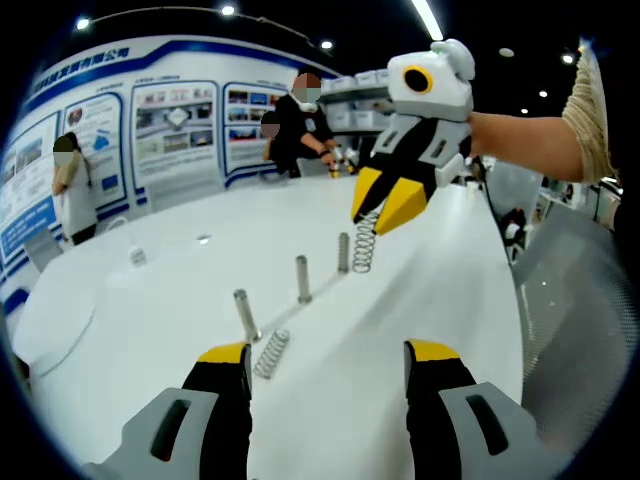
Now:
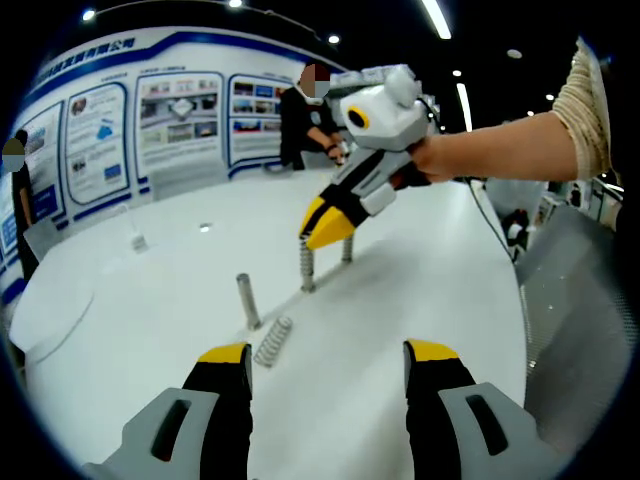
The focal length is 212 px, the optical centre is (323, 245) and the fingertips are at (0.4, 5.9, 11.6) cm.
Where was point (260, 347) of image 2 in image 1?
[259, 360]
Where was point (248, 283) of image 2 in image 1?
[245, 299]
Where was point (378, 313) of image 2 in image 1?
[375, 321]
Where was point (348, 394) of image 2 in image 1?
[347, 402]
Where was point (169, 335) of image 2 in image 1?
[170, 349]
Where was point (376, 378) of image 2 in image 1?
[375, 385]
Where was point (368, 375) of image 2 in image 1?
[367, 382]
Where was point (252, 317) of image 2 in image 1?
[250, 331]
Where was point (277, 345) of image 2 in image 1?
[275, 358]
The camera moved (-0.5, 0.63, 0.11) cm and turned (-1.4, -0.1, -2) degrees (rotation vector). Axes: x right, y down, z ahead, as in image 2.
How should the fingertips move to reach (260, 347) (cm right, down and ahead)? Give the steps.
Match in image 1: (259, 360)
Lens distortion: too large to triangulate
Depth by eye ≈ 15.9 cm
Right of the camera ≈ -5.4 cm
Down from the camera ≈ 8.7 cm
Offset = (right, down, depth) − fingertips = (-5.4, 8.7, 15.9) − (0.4, 5.9, 11.6) = (-5.8, 2.8, 4.3) cm
Is that point where the fingertips would close? no
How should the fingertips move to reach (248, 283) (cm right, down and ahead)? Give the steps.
Match in image 1: (245, 299)
Lens distortion: small
With the camera's turn undone = (245, 299) rotated by (1.4, 0.1, 2) degrees = (244, 291)
Disparity in y = 291 − 283 = 8 px, too small to triangulate
Depth by eye ≈ 16.6 cm
Right of the camera ≈ -6.2 cm
Down from the camera ≈ 3.2 cm
Offset = (right, down, depth) − fingertips = (-6.2, 3.2, 16.6) − (0.4, 5.9, 11.6) = (-6.6, -2.7, 5.0) cm
Is that point where the fingertips would close? no
